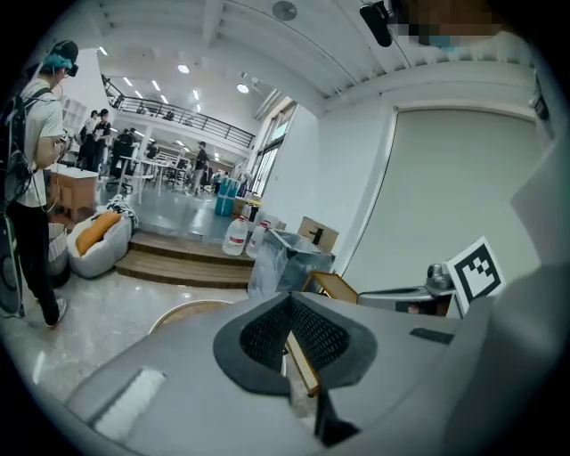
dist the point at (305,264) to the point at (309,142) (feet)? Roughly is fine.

6 ft

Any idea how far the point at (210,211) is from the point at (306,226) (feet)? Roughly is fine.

8 ft

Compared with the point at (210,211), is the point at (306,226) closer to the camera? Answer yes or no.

yes

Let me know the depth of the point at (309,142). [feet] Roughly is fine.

6 ft

